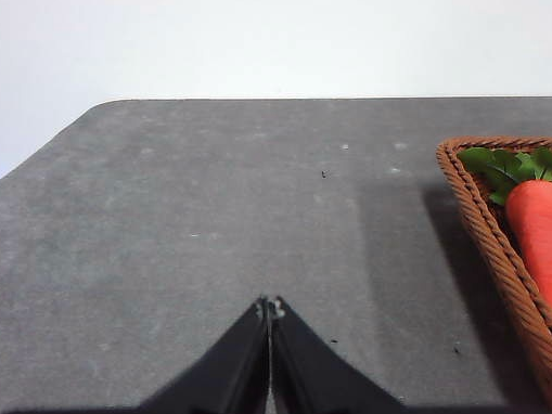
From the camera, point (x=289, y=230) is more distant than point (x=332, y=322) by 3.9 in.
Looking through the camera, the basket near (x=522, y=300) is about 9.6 in away.
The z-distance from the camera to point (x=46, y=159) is 22.3 in.
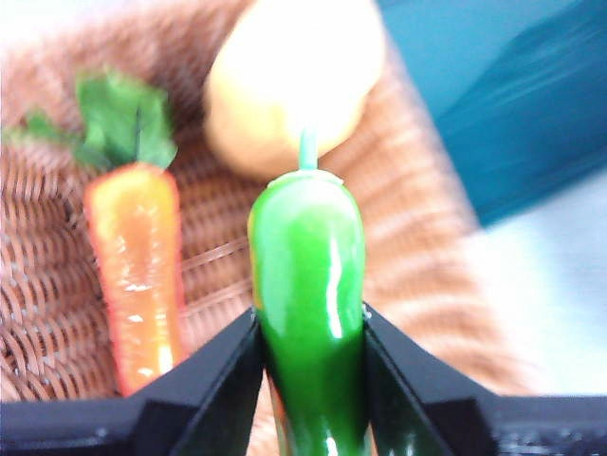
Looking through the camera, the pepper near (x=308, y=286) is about 4.0 in away.
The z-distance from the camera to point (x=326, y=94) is 7.3 in.
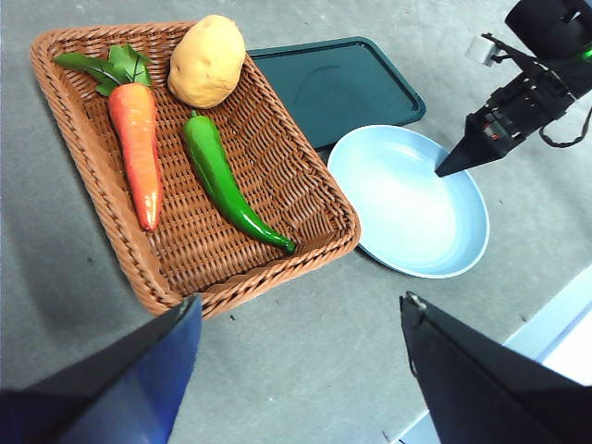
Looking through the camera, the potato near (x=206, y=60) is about 15.4 in away.
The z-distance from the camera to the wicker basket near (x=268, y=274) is 12.5 in.
